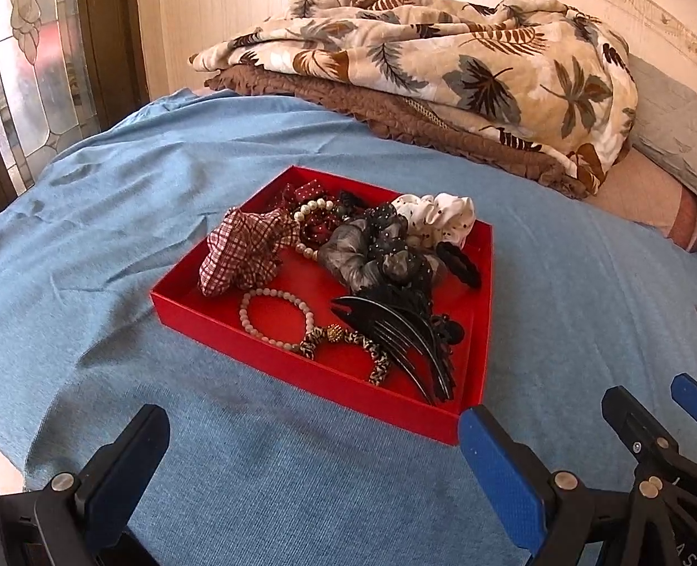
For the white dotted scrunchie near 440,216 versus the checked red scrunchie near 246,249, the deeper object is the white dotted scrunchie.
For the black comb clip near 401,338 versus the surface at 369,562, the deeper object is the black comb clip near 401,338.
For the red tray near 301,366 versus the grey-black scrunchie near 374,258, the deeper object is the grey-black scrunchie.
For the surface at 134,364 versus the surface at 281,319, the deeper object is the surface at 281,319.
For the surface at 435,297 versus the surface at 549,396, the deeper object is the surface at 435,297.
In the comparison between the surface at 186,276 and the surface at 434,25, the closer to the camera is the surface at 186,276.
